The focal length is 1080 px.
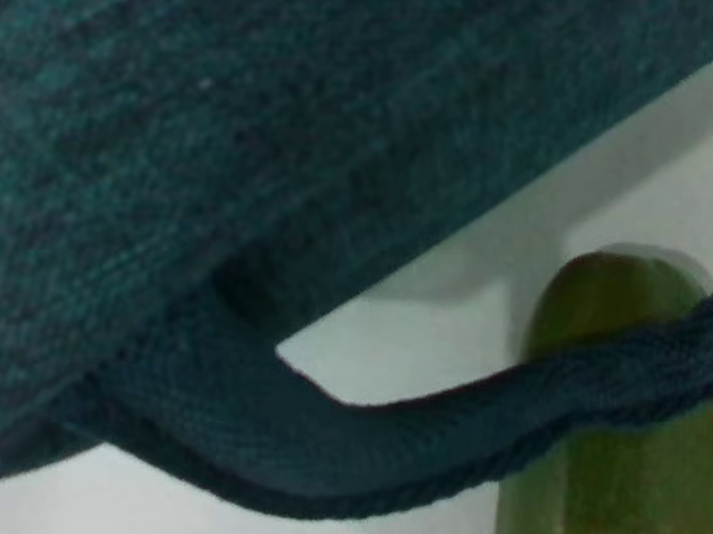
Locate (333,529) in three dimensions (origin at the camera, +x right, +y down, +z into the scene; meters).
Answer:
(-0.005, 0.054, 0.227)

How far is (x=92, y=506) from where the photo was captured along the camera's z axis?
0.785 feet

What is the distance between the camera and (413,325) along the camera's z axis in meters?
0.219

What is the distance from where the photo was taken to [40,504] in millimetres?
242

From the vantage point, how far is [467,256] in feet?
0.711

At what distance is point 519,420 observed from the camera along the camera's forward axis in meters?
0.159

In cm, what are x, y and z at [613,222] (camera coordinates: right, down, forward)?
(5.0, -0.9, 21.2)

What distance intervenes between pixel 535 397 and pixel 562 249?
60 mm

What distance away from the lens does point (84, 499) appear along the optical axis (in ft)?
0.787

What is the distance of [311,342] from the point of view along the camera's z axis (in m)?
0.223

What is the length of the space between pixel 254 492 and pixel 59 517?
0.443ft

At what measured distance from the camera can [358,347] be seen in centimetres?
22.1

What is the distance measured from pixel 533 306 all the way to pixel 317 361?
0.149 feet

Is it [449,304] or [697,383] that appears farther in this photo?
[449,304]

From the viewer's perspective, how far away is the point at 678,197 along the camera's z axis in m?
0.211

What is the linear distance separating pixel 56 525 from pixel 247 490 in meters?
0.137

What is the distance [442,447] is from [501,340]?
68 millimetres

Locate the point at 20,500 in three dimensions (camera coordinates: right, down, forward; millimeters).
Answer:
(-74, 52, 243)

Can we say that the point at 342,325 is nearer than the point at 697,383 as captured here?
No

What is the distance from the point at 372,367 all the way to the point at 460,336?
0.019m
